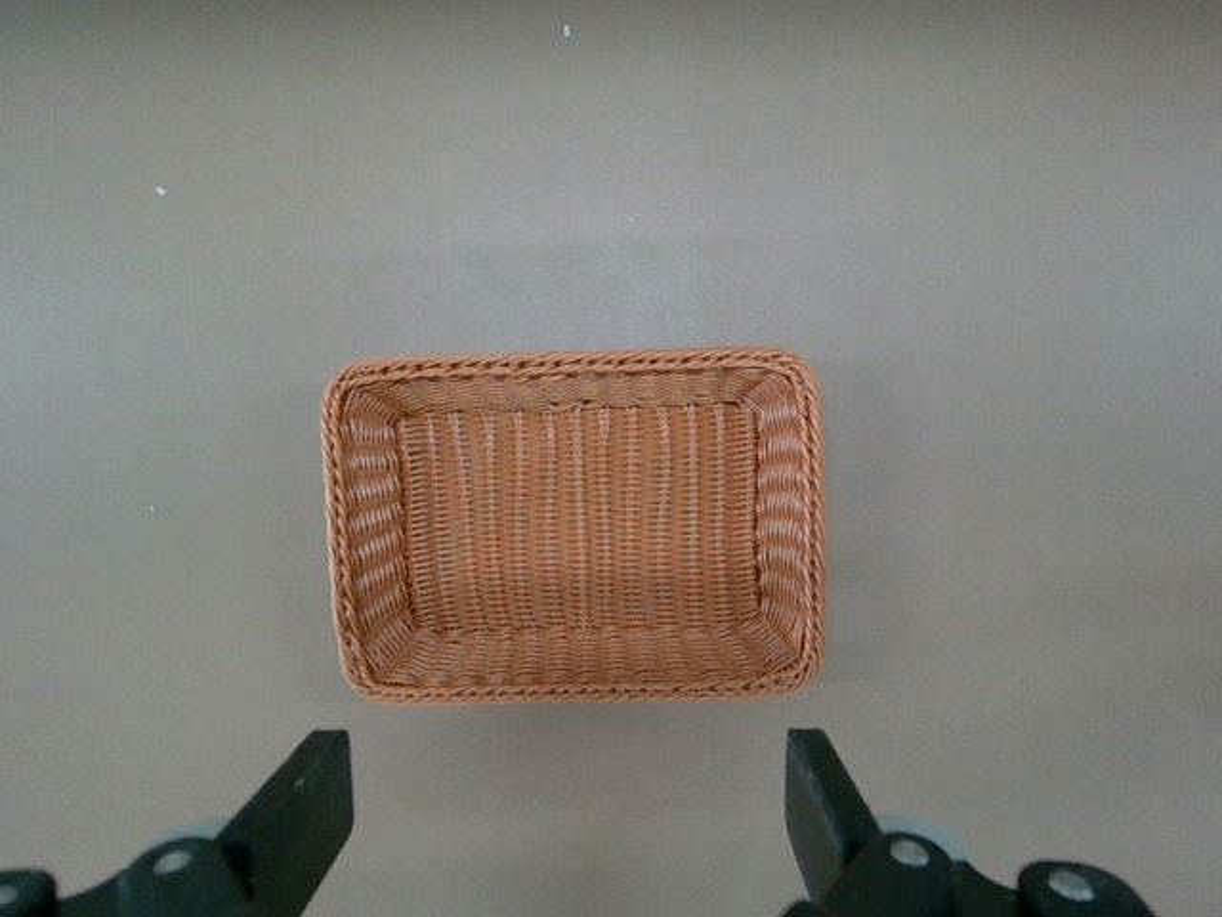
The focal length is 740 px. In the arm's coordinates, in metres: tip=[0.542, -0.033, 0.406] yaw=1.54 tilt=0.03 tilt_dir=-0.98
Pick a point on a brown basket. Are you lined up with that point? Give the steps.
Brown basket: at (566, 526)
Spot straight below the gripper: (616, 493)
Error right in the picture: about -0.038 m
Error up in the picture: about -0.025 m
Picture right, in the arm's axes = (cos(yaw), sin(yaw)) = (cos(1.54), sin(1.54)) = (0.031, 1.000)
Picture up, in the arm's axes = (-sin(yaw), cos(yaw)) = (-1.000, 0.031)
Move = error right * picture right + error up * picture up = -0.038 * (0.031, 1.000) + (-0.025) * (-1.000, 0.031) = (0.024, -0.039) m
Target = tip + move = (0.542, -0.033) + (0.024, -0.039) = (0.566, -0.072) m
Length of the move = sqrt(0.024^2 + (-0.039)^2) = 0.046 m
Lined up (within 0.02 m)? 0.046 >= 0.02, so no
